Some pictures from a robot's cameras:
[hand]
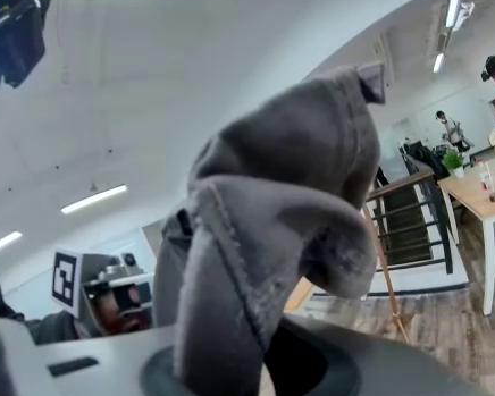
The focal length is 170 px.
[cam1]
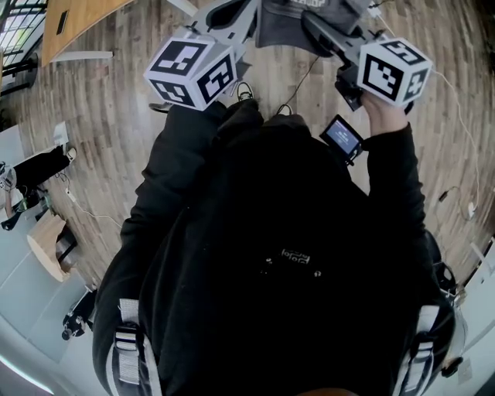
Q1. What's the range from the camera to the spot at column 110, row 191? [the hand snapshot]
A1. 2.74 m

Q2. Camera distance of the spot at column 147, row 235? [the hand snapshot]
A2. 4.02 m

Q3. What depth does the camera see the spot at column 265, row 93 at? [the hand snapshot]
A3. 1.78 m

